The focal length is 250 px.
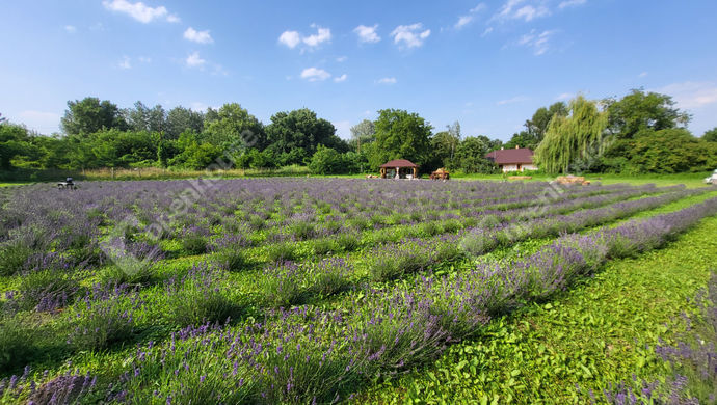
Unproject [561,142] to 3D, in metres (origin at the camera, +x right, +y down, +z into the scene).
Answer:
(22.87, -6.73, 28.08)

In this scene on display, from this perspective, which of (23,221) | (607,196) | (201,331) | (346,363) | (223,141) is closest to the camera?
(346,363)

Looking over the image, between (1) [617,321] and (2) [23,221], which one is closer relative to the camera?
(1) [617,321]

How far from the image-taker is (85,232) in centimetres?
492

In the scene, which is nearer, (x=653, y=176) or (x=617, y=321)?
(x=617, y=321)

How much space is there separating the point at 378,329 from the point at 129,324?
7.25 ft

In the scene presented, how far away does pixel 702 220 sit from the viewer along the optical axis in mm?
7457

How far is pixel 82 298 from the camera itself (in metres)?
2.86

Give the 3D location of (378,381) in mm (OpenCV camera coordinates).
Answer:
(158, 1396, 1942)

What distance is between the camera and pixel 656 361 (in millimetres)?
2113

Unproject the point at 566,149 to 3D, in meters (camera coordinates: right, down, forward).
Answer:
(23.28, -5.98, 27.86)

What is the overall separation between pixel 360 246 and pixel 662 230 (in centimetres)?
612

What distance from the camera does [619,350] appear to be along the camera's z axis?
2.28 m

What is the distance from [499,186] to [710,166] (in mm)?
28808

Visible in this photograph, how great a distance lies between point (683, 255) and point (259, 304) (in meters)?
7.29

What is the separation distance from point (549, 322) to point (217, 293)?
11.7 feet

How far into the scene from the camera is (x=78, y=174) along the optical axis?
26.5 meters

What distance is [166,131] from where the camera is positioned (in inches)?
2645

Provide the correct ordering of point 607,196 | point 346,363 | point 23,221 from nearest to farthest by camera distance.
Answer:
point 346,363
point 23,221
point 607,196

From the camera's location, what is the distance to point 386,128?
47812mm

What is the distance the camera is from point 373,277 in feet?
11.6

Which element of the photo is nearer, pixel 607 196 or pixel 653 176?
pixel 607 196

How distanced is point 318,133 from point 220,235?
53678mm
